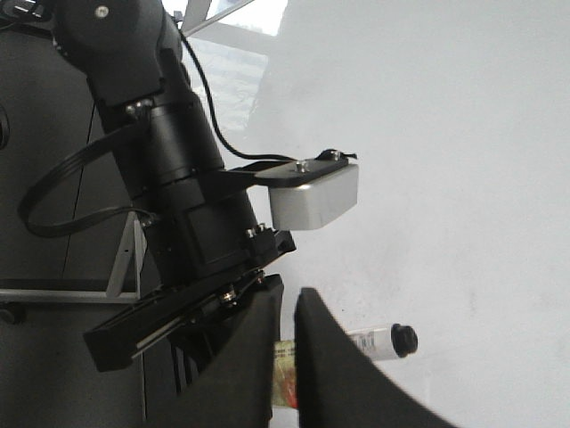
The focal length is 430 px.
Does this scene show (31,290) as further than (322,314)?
Yes

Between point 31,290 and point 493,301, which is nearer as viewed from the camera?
point 493,301

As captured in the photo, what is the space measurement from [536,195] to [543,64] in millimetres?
150

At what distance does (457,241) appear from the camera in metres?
0.357

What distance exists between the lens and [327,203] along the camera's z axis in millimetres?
219

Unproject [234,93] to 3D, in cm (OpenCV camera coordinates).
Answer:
(-7.4, -15.3, 60.1)

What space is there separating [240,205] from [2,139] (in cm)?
36.3

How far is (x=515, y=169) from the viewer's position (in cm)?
37.2

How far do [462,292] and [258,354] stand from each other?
288mm

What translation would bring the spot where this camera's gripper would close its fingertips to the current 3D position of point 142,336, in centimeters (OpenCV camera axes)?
(-7.2, 3.3, 9.8)

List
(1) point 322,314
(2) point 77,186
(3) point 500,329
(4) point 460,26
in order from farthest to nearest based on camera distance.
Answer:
(2) point 77,186
(4) point 460,26
(3) point 500,329
(1) point 322,314

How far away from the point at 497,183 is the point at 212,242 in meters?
0.258

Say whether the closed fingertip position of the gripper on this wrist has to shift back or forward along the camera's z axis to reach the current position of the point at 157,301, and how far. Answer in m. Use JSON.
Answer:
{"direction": "forward", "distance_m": 0.105}

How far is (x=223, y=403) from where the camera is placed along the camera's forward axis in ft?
0.217

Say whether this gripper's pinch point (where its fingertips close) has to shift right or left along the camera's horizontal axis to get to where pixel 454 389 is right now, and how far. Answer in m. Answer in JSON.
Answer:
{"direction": "right", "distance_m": 0.111}

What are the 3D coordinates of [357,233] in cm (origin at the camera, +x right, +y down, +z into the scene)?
(6.3, 2.6, 39.9)

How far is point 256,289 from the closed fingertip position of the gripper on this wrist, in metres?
0.144

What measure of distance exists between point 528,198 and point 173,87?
287 millimetres

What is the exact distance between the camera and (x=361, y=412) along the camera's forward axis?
0.207 feet

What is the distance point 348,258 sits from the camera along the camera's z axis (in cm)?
38.7

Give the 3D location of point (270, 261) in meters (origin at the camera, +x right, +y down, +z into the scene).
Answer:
(-0.011, 0.034, 0.261)

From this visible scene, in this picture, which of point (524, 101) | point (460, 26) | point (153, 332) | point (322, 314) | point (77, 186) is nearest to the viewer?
point (322, 314)

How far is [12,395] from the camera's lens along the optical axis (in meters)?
1.113

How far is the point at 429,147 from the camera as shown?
1.384 ft

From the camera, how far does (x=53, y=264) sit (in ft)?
3.922

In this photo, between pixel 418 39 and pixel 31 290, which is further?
pixel 31 290

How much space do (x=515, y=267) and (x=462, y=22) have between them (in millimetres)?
307
